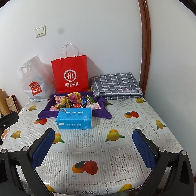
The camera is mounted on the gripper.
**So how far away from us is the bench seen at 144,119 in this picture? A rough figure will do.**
42 cm

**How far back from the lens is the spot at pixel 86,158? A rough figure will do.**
27 cm

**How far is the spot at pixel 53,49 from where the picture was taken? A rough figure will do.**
56 cm

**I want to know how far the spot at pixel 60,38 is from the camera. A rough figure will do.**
53 cm

